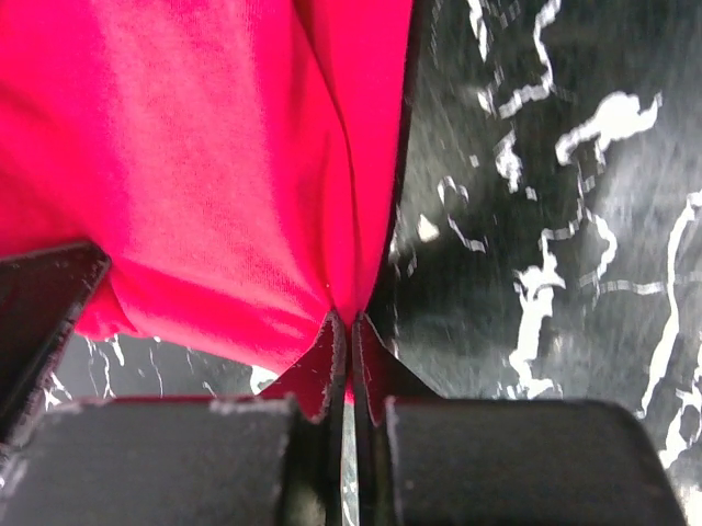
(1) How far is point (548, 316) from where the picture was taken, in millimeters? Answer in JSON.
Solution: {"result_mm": 128}
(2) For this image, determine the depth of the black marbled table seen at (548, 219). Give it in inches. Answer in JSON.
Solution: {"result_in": 4.6}
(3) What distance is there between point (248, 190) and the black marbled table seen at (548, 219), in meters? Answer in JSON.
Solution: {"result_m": 0.089}
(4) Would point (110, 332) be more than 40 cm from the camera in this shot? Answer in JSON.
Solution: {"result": false}
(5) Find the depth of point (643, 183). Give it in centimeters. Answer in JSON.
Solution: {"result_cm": 10.6}
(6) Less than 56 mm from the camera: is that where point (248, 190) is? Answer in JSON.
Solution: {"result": false}
